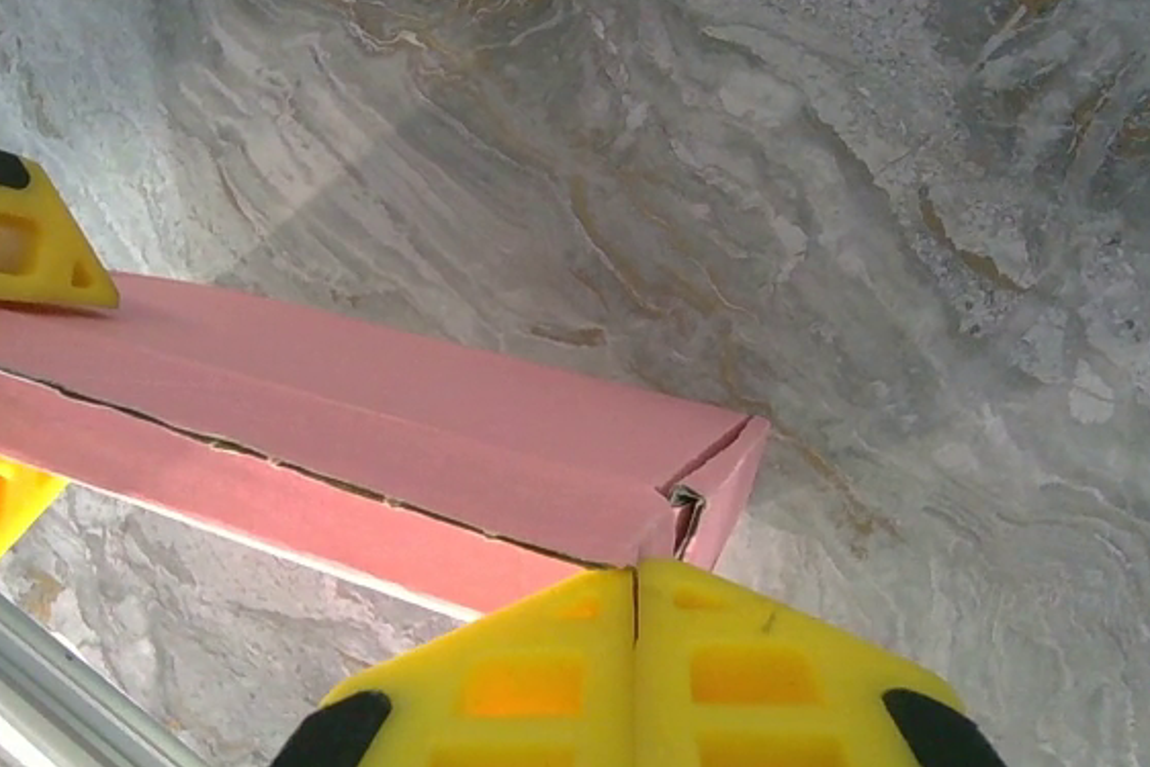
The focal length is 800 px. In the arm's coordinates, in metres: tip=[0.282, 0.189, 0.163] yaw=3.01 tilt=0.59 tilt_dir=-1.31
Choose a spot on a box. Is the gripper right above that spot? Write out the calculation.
Box: at (453, 475)
Spot straight below the gripper: (754, 468)
Offset right in the picture ≈ -0.027 m
Offset up in the picture ≈ 0.014 m
Picture right, in the arm's axes = (cos(yaw), sin(yaw)) = (cos(3.01), sin(3.01)) = (-0.991, 0.131)
Picture up, in the arm's axes = (-sin(yaw), cos(yaw)) = (-0.131, -0.991)
Move = offset right × picture right + offset up × picture up = -0.027 × (-0.991, 0.131) + 0.014 × (-0.131, -0.991) = (0.025, -0.017) m
Goal = tip + move = (0.282, 0.189) + (0.025, -0.017) = (0.307, 0.172) m
Length of the move = √(0.025² + (-0.017)²) = 0.030 m
Lined up (within 0.02 m)? 0.030 ≥ 0.02, so no
